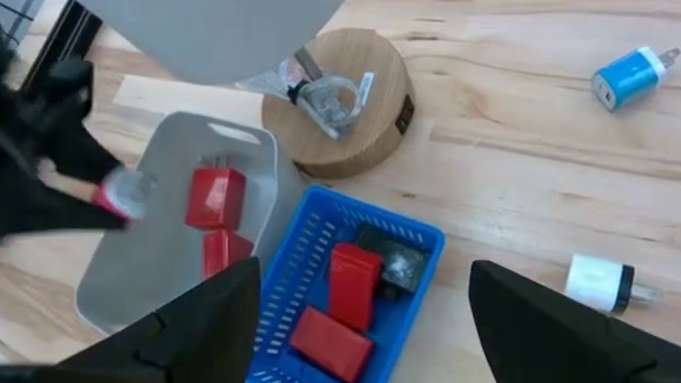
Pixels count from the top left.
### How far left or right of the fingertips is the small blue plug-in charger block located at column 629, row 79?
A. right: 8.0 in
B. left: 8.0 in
A

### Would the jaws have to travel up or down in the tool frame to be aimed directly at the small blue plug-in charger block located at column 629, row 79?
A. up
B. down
A

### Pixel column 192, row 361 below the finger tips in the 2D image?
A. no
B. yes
B

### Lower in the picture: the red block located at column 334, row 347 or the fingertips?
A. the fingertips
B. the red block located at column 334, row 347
B

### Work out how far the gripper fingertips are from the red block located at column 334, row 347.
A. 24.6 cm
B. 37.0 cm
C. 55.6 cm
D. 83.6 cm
A

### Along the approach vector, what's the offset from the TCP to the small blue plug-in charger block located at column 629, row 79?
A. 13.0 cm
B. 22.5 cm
B

